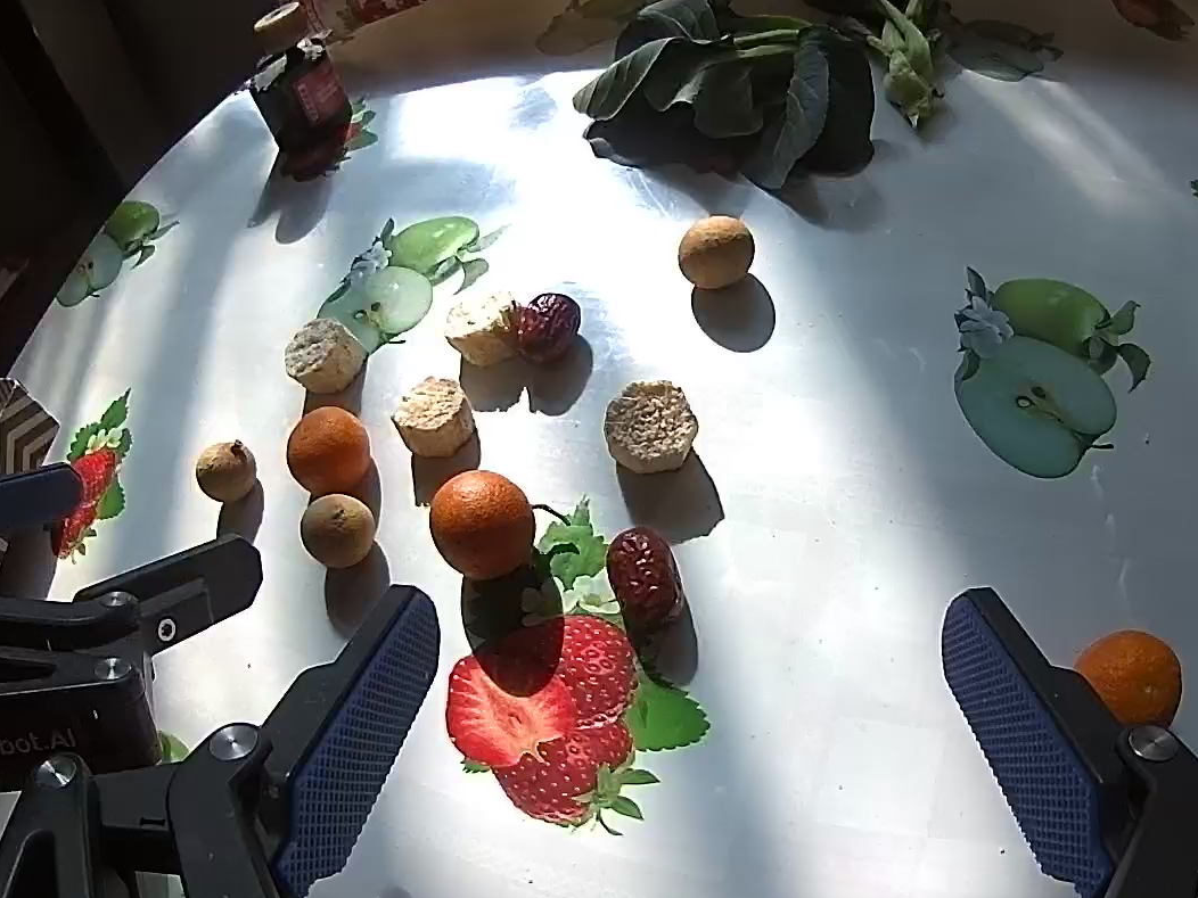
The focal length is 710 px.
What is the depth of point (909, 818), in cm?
15.2
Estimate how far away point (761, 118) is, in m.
0.317
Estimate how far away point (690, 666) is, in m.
0.185
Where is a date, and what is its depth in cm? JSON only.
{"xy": [642, 574], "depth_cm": 18.6}
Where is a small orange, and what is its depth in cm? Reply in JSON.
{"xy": [1130, 673], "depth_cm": 14.0}
